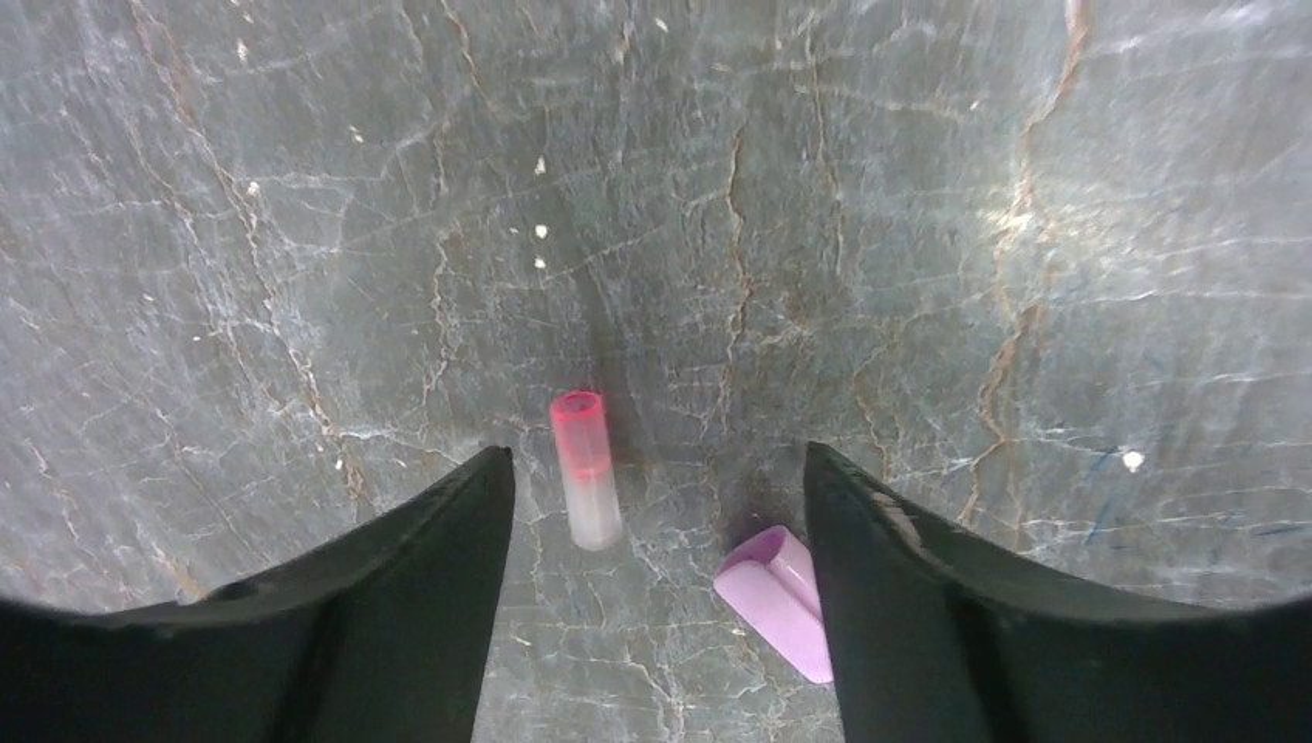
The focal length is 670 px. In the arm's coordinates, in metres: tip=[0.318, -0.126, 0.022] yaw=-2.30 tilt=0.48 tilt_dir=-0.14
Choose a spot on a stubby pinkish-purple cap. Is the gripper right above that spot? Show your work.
Stubby pinkish-purple cap: at (768, 571)
Spot straight below the gripper: (672, 428)
Offset right in the image ≈ 0.027 m
Offset up in the image ≈ -0.026 m
Image right, in the arm's axes = (cos(yaw), sin(yaw)) = (cos(-2.30), sin(-2.30)) = (-0.666, -0.746)
Image up, in the arm's axes = (-sin(yaw), cos(yaw)) = (0.746, -0.666)
Move = offset right × image right + offset up × image up = 0.027 × (-0.666, -0.746) + (-0.026) × (0.746, -0.666) = (-0.037, -0.003) m
Goal = tip + move = (0.318, -0.126) + (-0.037, -0.003) = (0.281, -0.129) m
Length of the move = √((-0.037)² + (-0.003)²) = 0.037 m
Lined up (within 0.02 m)? 0.037 ≥ 0.02, so no
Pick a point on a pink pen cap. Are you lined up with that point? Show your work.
Pink pen cap: at (576, 409)
Spot straight below the gripper: (672, 428)
Offset right in the image ≈ -0.021 m
Offset up in the image ≈ 0.005 m
Image right, in the arm's axes = (cos(yaw), sin(yaw)) = (cos(-2.30), sin(-2.30)) = (-0.666, -0.746)
Image up, in the arm's axes = (-sin(yaw), cos(yaw)) = (0.746, -0.666)
Move = offset right × image right + offset up × image up = -0.021 × (-0.666, -0.746) + 0.005 × (0.746, -0.666) = (0.018, 0.012) m
Goal = tip + move = (0.318, -0.126) + (0.018, 0.012) = (0.336, -0.114) m
Length of the move = √(0.018² + 0.012²) = 0.022 m
Lined up (within 0.02 m)? 0.022 ≥ 0.02, so no
